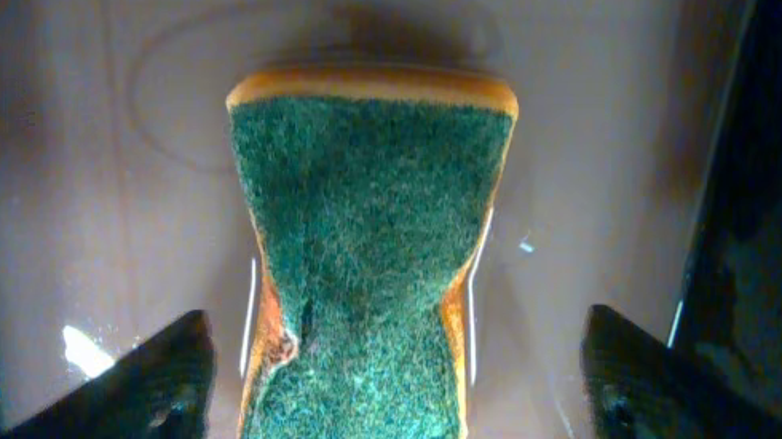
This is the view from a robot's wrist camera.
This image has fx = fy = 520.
1. Shift the hand to face the green-faced yellow sponge: how much over and up or down?
A. left: 5 mm / down: 32 mm
B. left: 5 mm / up: 32 mm
B.
2. Suppose you drive the end effector forward by 34 mm. Would you still come up short of the green-faced yellow sponge?
A. Yes
B. No
B.
